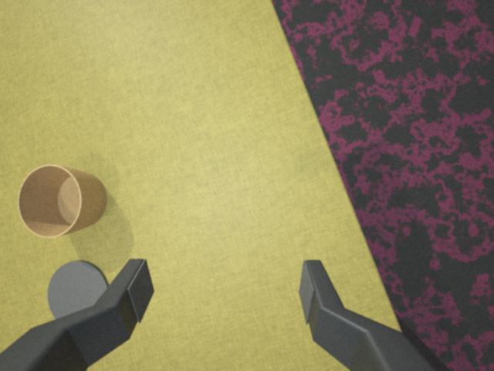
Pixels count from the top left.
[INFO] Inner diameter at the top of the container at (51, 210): 0.077 m
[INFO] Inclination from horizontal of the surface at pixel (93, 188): 83 deg
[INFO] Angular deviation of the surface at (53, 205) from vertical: 11 deg
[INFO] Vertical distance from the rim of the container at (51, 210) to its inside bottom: 0.040 m
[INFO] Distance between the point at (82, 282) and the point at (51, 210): 0.098 m
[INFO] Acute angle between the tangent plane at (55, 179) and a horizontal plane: 81 deg
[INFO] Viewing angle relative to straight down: 8 deg
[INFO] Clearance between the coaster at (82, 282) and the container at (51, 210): 0.040 m
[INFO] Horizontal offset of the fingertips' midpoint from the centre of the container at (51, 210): 0.228 m
